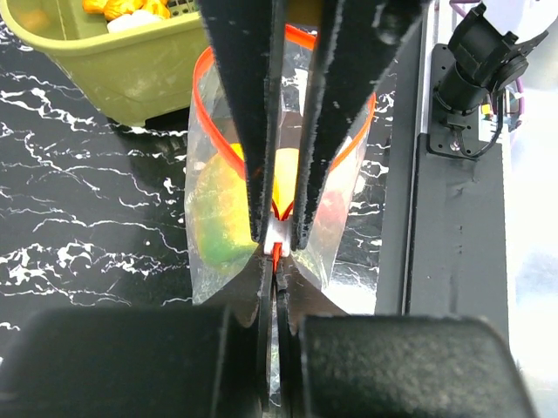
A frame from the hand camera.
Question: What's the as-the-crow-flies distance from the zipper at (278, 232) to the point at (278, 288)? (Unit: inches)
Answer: roughly 1.2 in

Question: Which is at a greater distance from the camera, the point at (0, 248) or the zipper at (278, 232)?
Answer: the point at (0, 248)

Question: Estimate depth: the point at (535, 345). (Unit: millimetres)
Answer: roughly 398 mm

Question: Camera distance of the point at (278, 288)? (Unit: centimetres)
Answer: roughly 9.8 cm

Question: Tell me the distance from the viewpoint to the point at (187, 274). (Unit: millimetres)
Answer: roughly 413 mm

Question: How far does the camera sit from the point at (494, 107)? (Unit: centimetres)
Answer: roughly 48.4 cm

